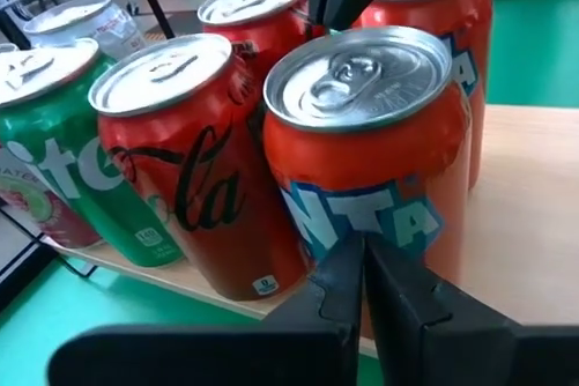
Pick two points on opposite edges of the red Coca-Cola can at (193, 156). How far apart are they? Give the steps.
Physical size ≈ 12.4 cm
Opposite edges: (160, 43), (236, 300)
Size in pixels = √((236 − 160)² + (300 − 43)²) = 268 px
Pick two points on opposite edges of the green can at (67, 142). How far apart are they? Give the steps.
Physical size ≈ 10.0 cm
Opposite edges: (34, 48), (100, 237)
Size in pixels = √((100 − 34)² + (237 − 48)²) = 200 px
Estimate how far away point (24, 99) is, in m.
0.151
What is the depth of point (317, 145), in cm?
9.5
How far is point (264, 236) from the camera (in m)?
0.164
